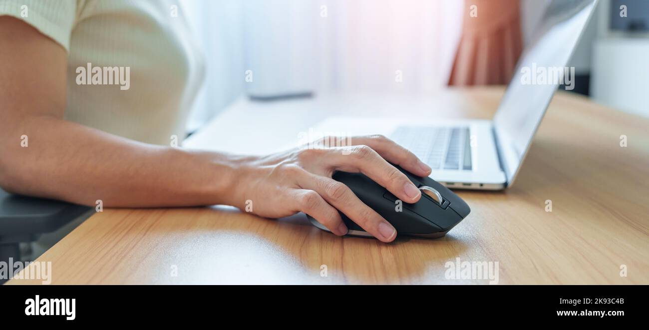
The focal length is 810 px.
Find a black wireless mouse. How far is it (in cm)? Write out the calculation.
Position in the image: (408, 213)
Opposite edges: (307, 215), (468, 213)
Apparent size = sqrt((468 - 307)**2 + (215 - 213)**2) = 161 px
Actual size ~ 11.8 cm
Distance = focal length * actual size / apparent size = 810 * 11.8 / 161 = 59.4 cm
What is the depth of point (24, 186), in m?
0.671
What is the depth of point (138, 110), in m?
0.839
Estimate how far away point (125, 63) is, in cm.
79.5
